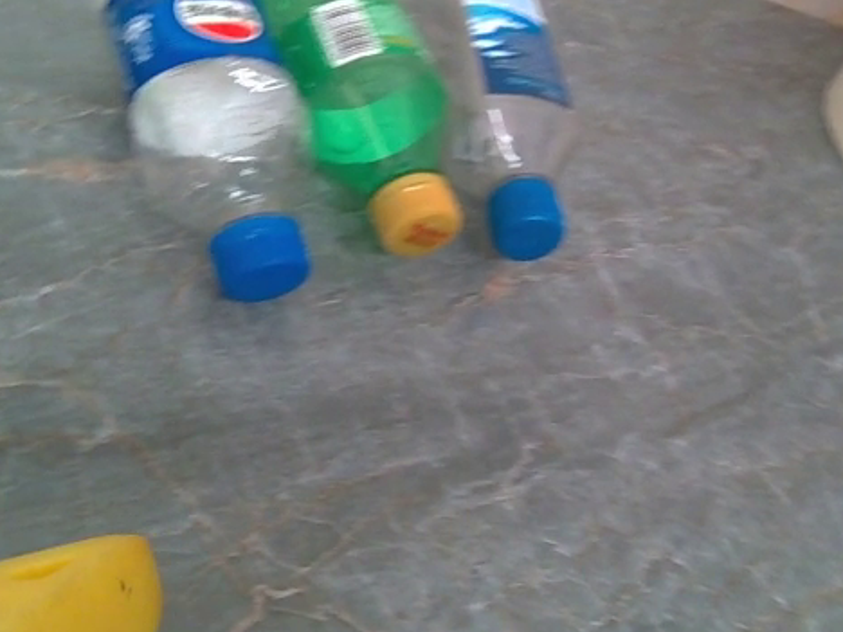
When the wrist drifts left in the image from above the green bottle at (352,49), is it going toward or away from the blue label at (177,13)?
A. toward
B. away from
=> A
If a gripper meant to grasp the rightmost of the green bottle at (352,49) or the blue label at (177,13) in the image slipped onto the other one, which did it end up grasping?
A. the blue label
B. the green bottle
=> A
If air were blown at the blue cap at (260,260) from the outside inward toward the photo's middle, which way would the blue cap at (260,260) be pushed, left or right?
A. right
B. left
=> A
